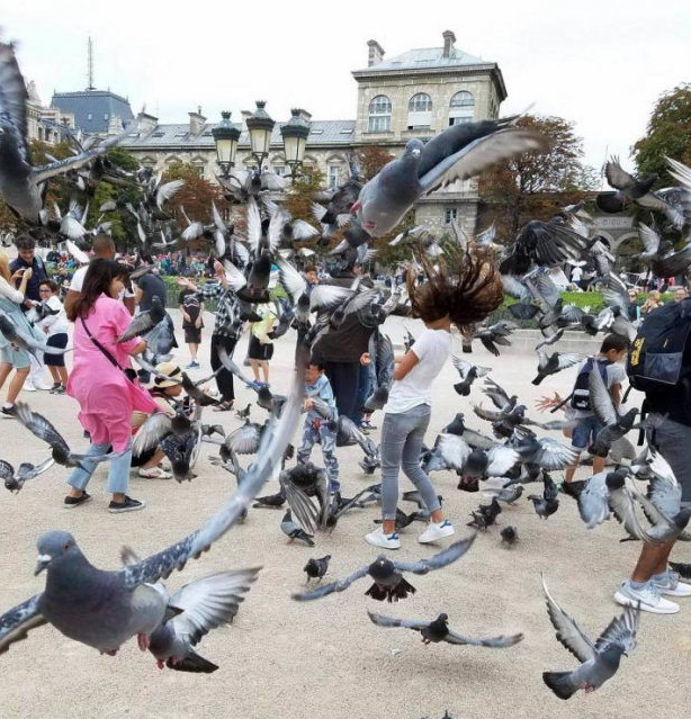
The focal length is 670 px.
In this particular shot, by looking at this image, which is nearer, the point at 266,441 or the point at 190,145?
the point at 266,441

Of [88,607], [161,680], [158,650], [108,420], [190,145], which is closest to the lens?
[88,607]

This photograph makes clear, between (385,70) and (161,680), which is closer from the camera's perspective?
(161,680)

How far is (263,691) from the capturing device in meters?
3.11

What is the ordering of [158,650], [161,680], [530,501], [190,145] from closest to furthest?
[158,650], [161,680], [530,501], [190,145]

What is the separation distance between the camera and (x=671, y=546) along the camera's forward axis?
3973mm

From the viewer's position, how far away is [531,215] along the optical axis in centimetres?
4678

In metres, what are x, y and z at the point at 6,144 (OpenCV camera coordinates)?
(-1.37, -0.87, 2.68)

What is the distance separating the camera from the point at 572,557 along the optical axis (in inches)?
189

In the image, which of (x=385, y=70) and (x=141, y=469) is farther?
(x=385, y=70)

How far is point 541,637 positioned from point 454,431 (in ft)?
5.75

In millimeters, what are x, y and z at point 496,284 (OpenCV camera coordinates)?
(931, -464, 4095)

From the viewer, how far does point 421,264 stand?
4.58 meters

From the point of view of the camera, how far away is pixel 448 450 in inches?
191

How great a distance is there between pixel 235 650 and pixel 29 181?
247 centimetres

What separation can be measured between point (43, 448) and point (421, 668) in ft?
16.0

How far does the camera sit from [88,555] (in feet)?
14.4

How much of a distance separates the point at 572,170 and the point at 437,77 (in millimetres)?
22530

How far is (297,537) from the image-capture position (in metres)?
4.74

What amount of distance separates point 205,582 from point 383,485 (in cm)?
234

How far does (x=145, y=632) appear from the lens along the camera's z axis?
2308 millimetres

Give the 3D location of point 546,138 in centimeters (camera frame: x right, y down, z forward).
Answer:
(77, -84, 254)

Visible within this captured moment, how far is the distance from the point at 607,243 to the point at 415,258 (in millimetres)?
2661
